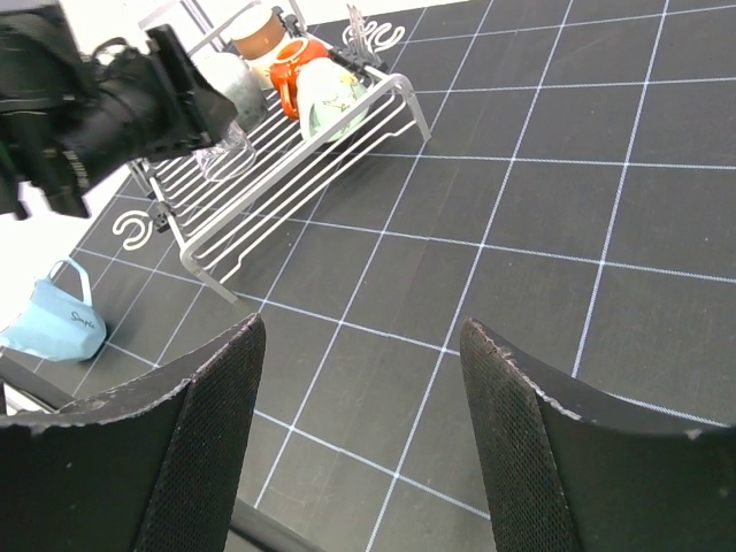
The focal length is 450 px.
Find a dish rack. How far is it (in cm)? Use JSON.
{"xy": [219, 221], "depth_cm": 45.0}
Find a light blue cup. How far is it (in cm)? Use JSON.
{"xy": [47, 324], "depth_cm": 49.8}
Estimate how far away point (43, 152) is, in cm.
28.5
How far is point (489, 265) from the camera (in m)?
0.411
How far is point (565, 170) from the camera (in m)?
0.432
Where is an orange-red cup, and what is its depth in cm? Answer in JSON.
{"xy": [300, 51], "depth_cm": 53.7}
